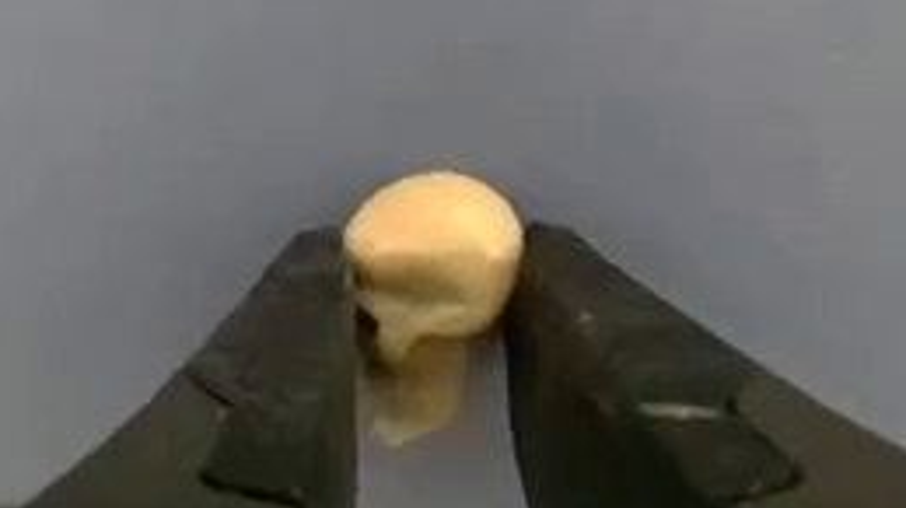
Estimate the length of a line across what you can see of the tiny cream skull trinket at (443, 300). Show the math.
Actual size ≈ 2.2 cm
Opposite edges: (423, 172), (460, 407)
Size in the image = sqrt((460 - 423)^2 + (407 - 172)^2) = 238 px
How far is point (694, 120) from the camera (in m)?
0.10
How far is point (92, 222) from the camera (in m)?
0.11
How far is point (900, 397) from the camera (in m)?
0.11
